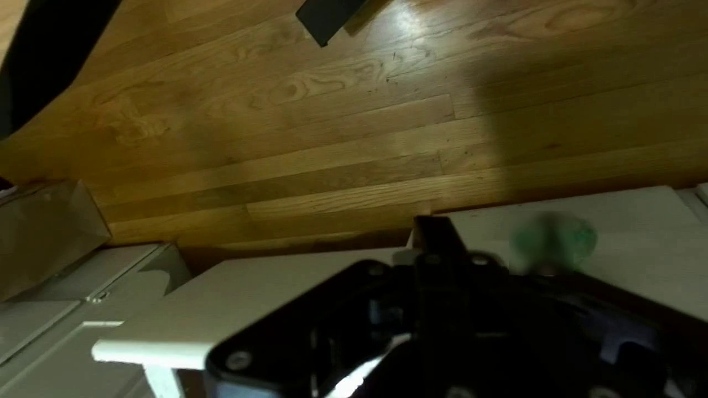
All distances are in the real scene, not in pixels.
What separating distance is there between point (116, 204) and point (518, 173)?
3.564ft

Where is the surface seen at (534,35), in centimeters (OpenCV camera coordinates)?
(31.2, -29.0, 71.3)

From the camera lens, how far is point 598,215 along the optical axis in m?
0.714

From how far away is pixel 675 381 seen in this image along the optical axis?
0.091m

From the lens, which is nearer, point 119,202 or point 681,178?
point 681,178

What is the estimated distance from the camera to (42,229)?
1.065 metres

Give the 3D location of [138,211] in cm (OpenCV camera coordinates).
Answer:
(-62.5, 3.2, 116.4)

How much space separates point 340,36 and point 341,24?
0.119 m

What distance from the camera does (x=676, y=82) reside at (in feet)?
2.247

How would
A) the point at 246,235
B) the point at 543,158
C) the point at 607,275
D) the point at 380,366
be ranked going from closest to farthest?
the point at 380,366
the point at 607,275
the point at 543,158
the point at 246,235

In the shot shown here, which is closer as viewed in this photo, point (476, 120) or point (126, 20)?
point (476, 120)

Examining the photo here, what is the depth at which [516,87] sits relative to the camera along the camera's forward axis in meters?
0.753

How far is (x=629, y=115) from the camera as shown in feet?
2.371

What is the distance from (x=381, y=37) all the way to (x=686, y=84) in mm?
528

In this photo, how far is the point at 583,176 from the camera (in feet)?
2.576

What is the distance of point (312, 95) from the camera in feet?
2.836

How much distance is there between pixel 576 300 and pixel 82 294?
1.150 metres

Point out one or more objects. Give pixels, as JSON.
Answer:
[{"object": "blurred green knob", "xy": [584, 240]}]
